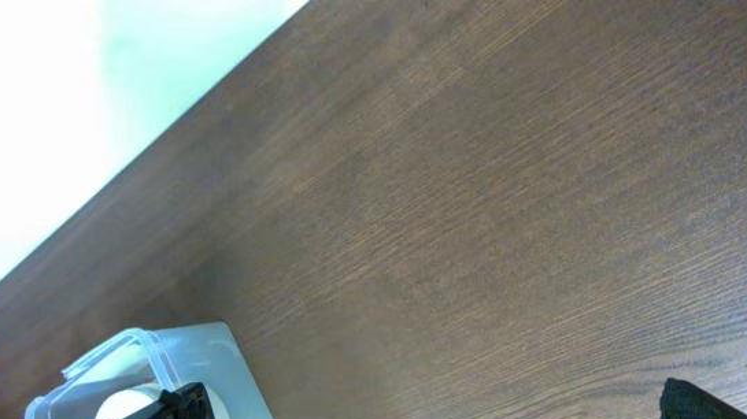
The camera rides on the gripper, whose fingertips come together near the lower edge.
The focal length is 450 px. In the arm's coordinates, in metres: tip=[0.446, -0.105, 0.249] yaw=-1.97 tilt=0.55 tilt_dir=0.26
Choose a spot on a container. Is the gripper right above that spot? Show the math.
Container: pixel (166, 358)
Going straight down, the gripper lands at: (546, 291)
Gap right in the picture ~ -0.289 m
Gap up in the picture ~ -0.060 m
Picture right, in the arm's axes = (cos(yaw), sin(yaw)) = (cos(-1.97), sin(-1.97)) = (-0.389, -0.921)
Picture up, in the arm's axes = (-sin(yaw), cos(yaw)) = (0.921, -0.389)
Move = gap right * picture right + gap up * picture up = -0.289 * (-0.389, -0.921) + (-0.060) * (0.921, -0.389) = (0.057, 0.290) m
New position = tip + move = (0.446, -0.105) + (0.057, 0.290) = (0.503, 0.185) m
Distance to move = sqrt(0.057**2 + 0.290**2) = 0.296 m
Lined up (within 0.02 m)? 0.296 >= 0.02, so no
